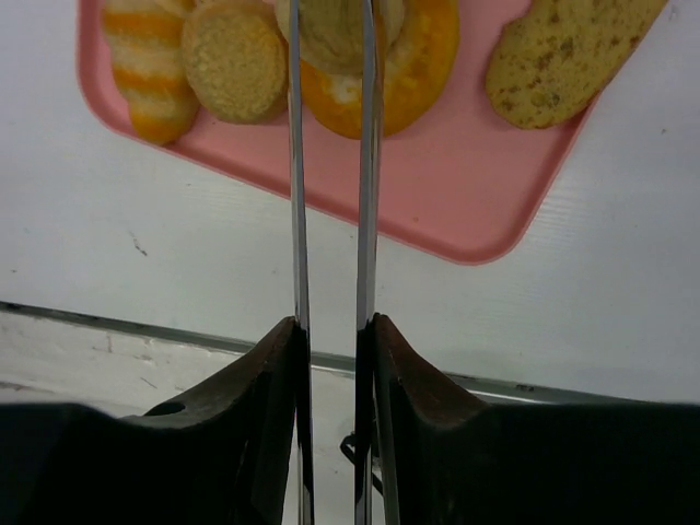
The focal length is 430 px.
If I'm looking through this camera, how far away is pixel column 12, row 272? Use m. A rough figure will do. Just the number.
0.38
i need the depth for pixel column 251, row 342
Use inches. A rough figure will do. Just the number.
14
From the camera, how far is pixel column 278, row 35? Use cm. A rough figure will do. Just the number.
22
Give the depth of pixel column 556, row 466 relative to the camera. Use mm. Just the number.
31
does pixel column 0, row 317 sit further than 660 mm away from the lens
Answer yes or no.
No
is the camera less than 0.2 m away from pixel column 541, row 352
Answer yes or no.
No
